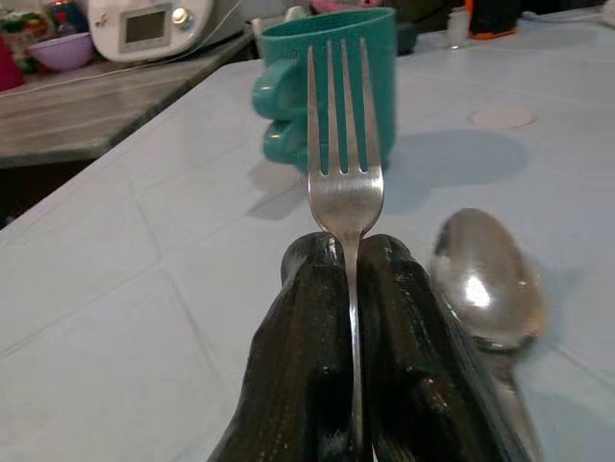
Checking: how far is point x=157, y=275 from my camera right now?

Roughly 8.3 inches.

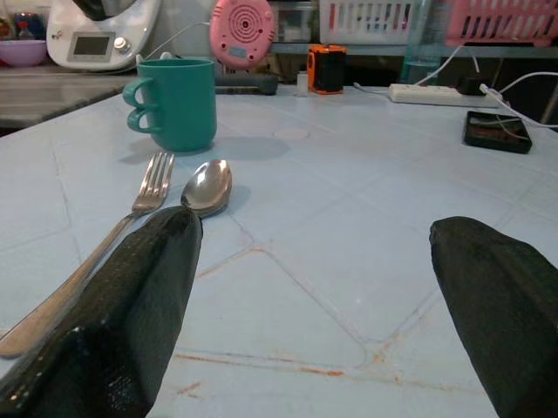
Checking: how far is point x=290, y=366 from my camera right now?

Roughly 6.4 inches.

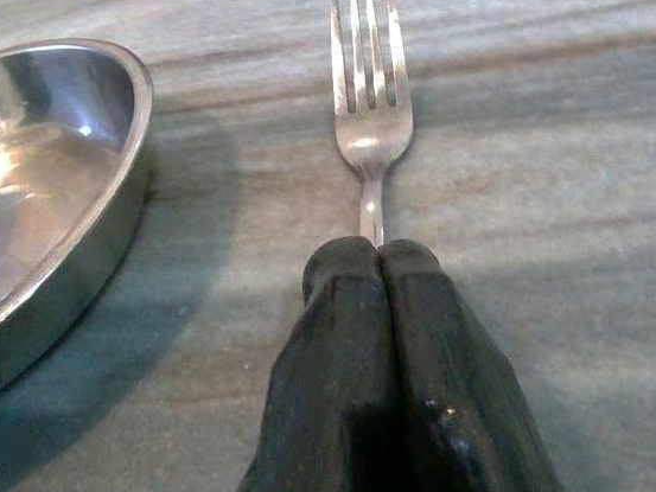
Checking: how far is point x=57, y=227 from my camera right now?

Roughly 5.6 inches.

